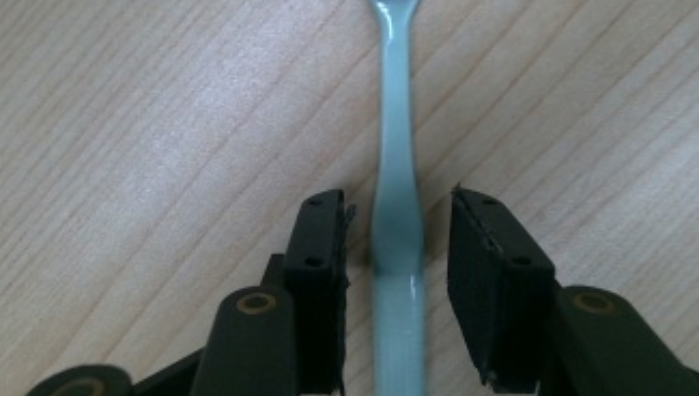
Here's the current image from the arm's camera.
Q1. Farther one, point <631, 149> or point <310, 349>?
A1. point <631, 149>

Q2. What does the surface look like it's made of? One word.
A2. Wood

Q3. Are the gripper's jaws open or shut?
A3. They are open

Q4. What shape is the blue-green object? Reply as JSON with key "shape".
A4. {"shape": "long and thin"}

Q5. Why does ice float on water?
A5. Ice floats because it is less dense than liquid water.

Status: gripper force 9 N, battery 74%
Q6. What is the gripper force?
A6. 9 N

